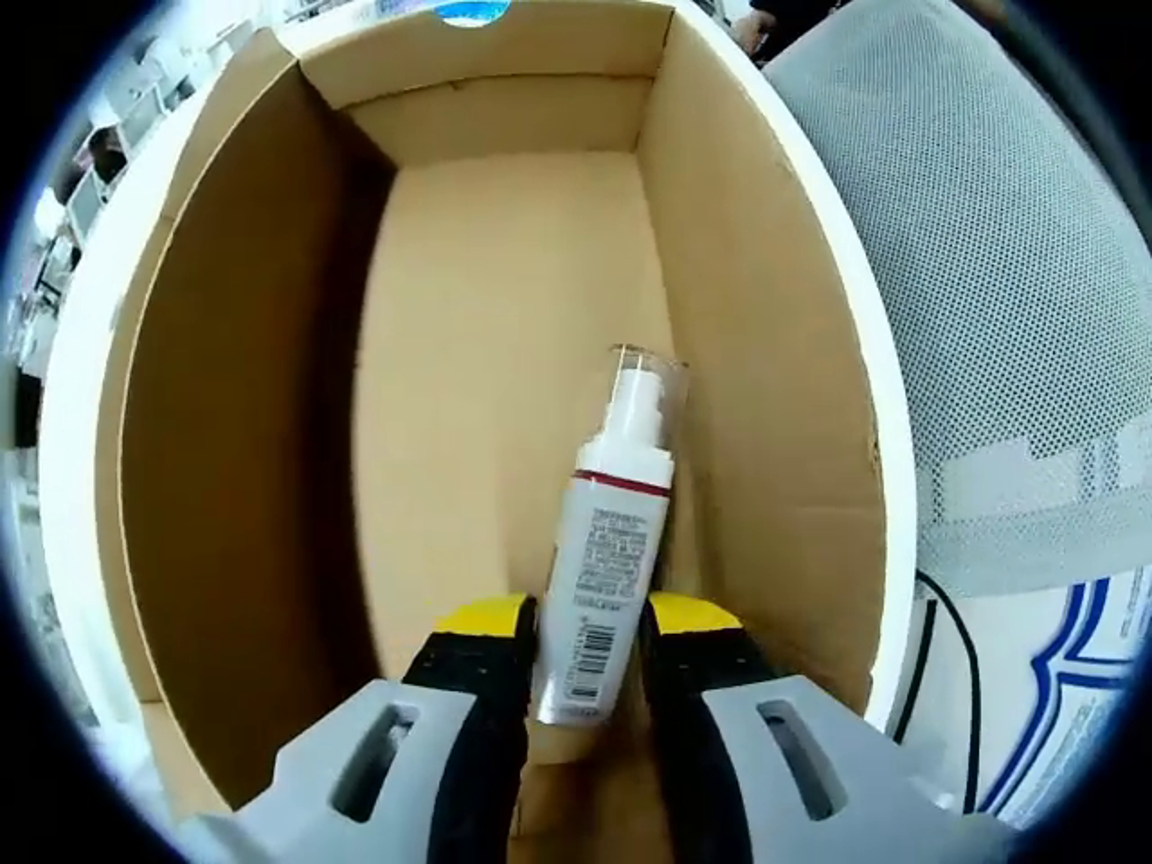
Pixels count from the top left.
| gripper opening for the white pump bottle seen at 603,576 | 3cm |
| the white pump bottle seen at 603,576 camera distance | 10cm |
